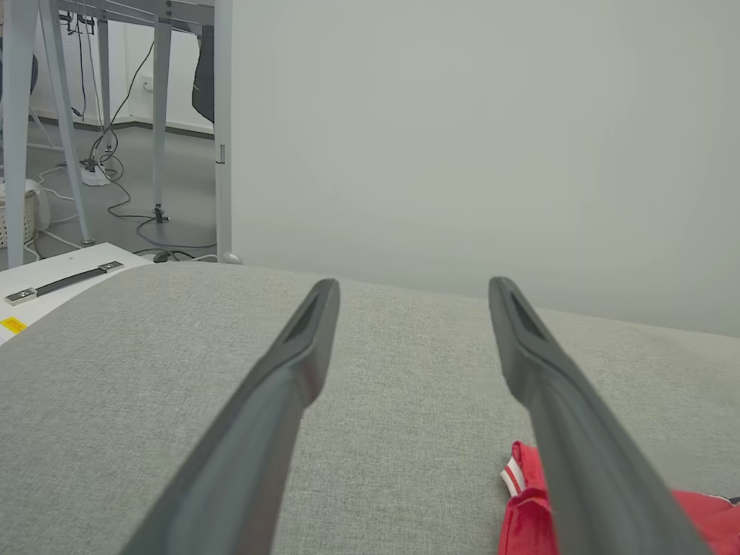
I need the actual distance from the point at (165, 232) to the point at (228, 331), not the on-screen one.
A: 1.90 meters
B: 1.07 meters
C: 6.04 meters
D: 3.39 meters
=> B: 1.07 meters
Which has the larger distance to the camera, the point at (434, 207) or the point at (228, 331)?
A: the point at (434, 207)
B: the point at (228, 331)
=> A: the point at (434, 207)
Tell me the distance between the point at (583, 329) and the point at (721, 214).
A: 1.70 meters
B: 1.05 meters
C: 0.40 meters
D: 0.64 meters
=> C: 0.40 meters
